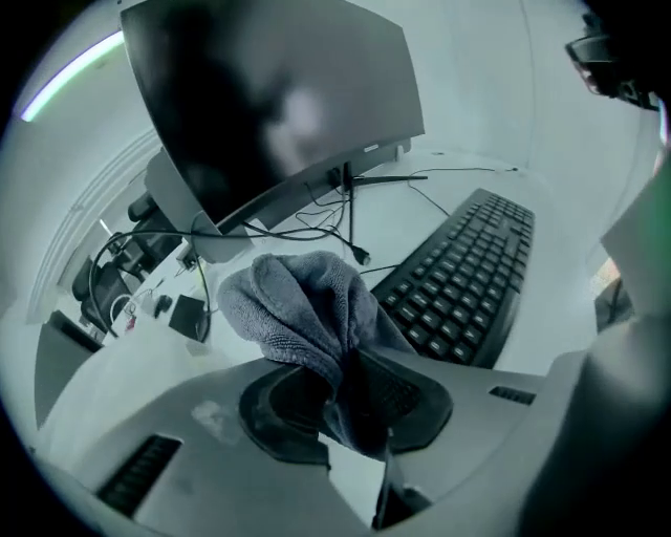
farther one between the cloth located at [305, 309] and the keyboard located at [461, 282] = the keyboard
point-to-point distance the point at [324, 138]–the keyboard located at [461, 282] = 26.0 cm
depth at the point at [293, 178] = 19.4 cm
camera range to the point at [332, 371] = 8.1 cm
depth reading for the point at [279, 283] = 9.1 cm
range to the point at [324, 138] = 19.6 cm
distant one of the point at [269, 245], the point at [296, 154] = the point at [269, 245]
